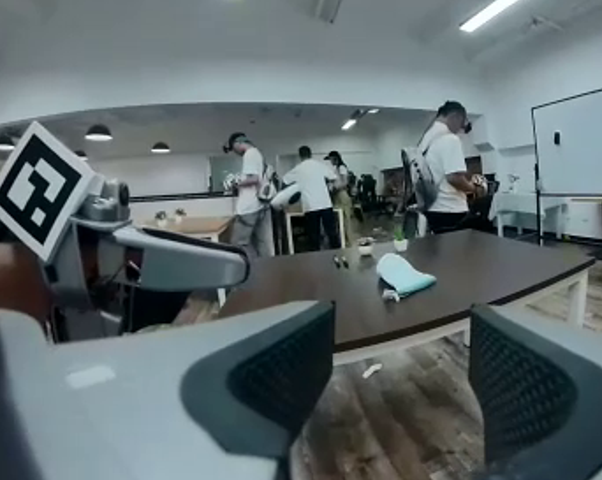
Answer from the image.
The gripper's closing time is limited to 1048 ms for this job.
depth of the pouch near x=403, y=275
Answer in a sentence.
=> By my estimate, the pouch near x=403, y=275 is 0.78 metres from the camera.
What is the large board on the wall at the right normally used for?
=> A whiteboard is normally used for writing and drawing with erasable markers.
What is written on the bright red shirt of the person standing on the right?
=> The person standing on the right is wearing a white shirt, not a red one.
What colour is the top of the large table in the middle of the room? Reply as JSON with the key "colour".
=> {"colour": "dark brown"}
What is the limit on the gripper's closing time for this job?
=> The gripper's closing time is limited to 1048 ms.
What's the as-the-crow-flies distance from the spot at pixel x=403, y=37 to the pouch near x=403, y=275? Answer in a sentence.
=> A straight line from the spot at pixel x=403, y=37 to the pouch near x=403, y=275 would be 3.94 metres long.
